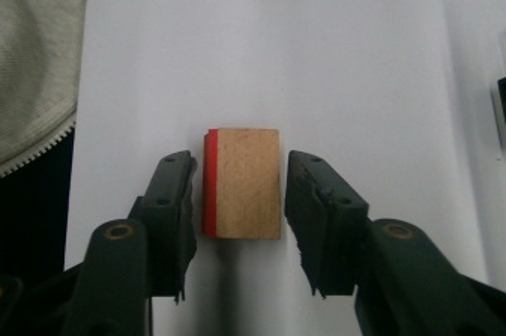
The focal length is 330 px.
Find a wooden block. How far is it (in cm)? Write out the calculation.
Position in the image: (242, 212)
Edge pixels: (241, 129), (241, 237)
Size in the image = 237 - 129 = 108 px
True size ≈ 3.4 cm
Depth = focal length * true size / size in the image = 330 * 3.4 / 108 = 10.4 cm
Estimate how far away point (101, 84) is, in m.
0.128
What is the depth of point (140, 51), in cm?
12.9
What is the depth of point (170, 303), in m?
0.113
